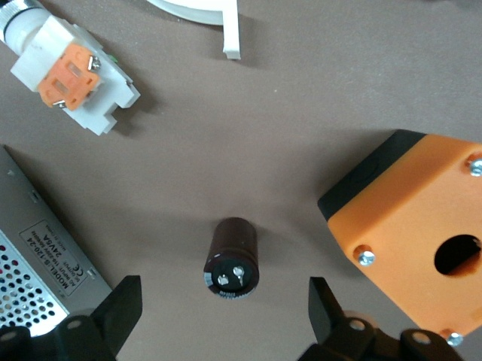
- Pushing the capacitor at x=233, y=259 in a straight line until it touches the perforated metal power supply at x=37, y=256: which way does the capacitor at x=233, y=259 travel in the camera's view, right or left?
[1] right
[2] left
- [2]
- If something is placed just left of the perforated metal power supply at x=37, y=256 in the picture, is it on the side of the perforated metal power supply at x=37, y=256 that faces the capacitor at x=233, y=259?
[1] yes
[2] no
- [2]
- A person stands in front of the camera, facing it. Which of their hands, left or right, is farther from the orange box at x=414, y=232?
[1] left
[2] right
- [2]
